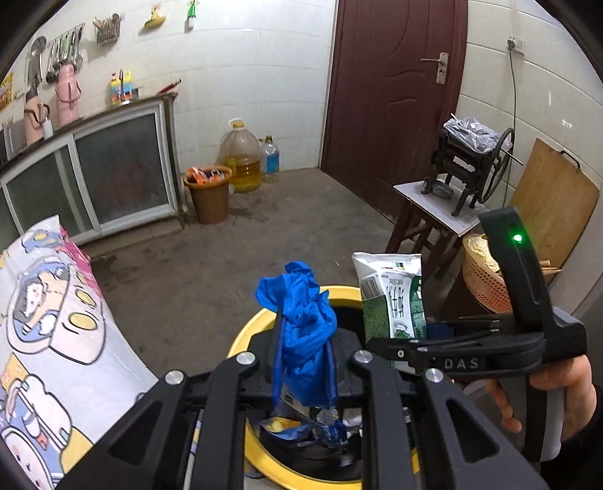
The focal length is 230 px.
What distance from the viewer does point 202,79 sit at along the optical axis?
1145 millimetres

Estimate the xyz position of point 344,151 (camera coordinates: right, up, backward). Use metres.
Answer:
(0.326, 0.706, -1.648)

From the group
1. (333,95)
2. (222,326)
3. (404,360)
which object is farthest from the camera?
(333,95)

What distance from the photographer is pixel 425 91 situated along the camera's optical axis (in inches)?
34.67

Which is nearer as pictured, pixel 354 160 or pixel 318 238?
pixel 318 238

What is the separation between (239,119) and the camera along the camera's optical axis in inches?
54.58

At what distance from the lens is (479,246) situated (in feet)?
1.959

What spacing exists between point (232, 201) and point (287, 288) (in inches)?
57.02

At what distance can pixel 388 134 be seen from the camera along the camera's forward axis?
1.225m

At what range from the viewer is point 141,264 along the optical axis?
0.949 m

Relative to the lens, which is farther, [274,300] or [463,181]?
[463,181]

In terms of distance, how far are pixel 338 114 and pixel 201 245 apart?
1.357 meters

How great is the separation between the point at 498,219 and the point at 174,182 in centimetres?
119.9

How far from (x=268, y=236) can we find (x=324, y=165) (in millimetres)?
1056

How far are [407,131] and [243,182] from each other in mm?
1087

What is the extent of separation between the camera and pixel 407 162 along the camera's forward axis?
3.825ft

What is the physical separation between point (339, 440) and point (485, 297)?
0.622 metres

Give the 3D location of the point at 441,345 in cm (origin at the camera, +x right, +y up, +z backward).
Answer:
(8.4, -5.9, -11.2)

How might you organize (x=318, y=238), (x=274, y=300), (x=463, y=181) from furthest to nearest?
(x=318, y=238), (x=463, y=181), (x=274, y=300)

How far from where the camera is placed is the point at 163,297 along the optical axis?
0.830 m

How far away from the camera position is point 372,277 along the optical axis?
192 millimetres

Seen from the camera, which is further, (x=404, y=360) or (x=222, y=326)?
(x=222, y=326)

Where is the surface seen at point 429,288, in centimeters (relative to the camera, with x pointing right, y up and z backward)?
(61.7, -20.1, -99.1)
